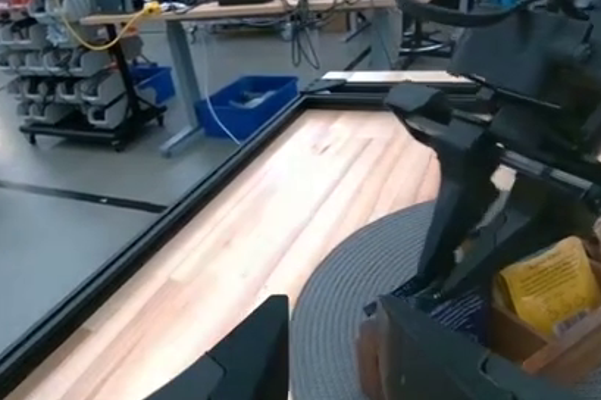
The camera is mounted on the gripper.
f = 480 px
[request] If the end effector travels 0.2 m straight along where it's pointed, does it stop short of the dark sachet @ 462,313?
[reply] nope
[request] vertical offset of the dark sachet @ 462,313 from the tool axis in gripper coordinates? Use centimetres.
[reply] It's 7.7 cm down.
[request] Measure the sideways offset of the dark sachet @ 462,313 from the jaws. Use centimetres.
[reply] My estimate is 8.5 cm to the right.
